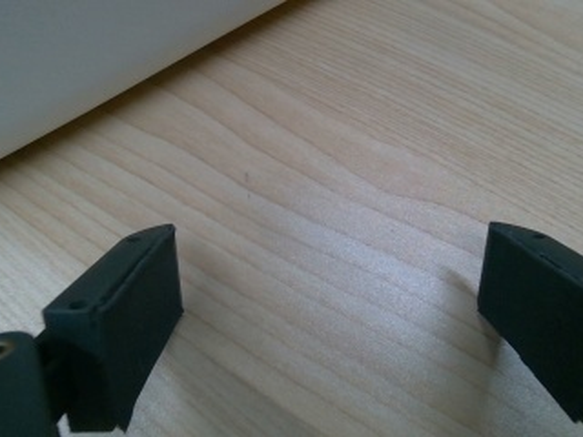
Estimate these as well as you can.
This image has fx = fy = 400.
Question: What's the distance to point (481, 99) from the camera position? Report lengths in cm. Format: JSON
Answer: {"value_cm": 13.8}

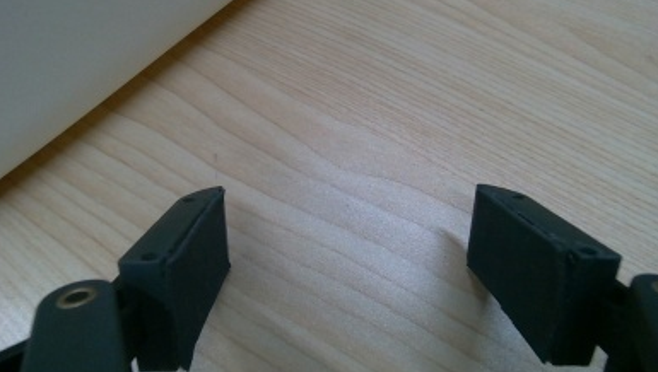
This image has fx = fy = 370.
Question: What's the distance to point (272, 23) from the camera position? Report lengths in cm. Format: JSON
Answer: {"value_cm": 15.4}

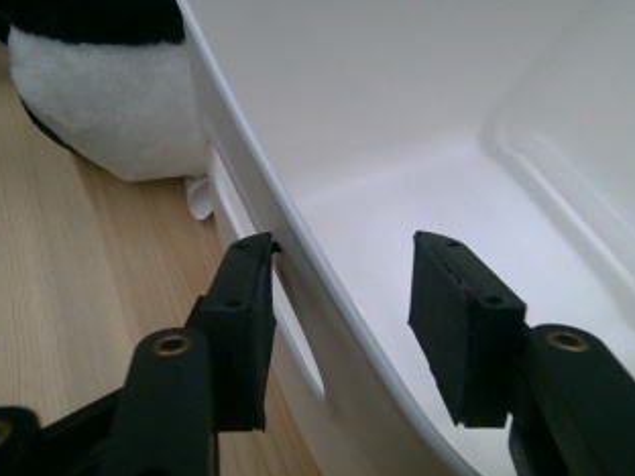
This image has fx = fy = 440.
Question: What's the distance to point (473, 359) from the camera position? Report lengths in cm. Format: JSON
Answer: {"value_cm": 7.5}

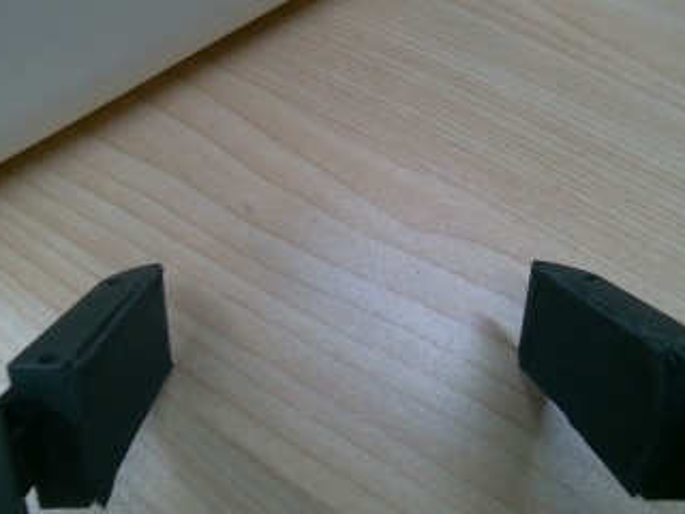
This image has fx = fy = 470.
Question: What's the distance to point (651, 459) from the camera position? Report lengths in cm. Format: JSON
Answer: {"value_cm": 6.4}

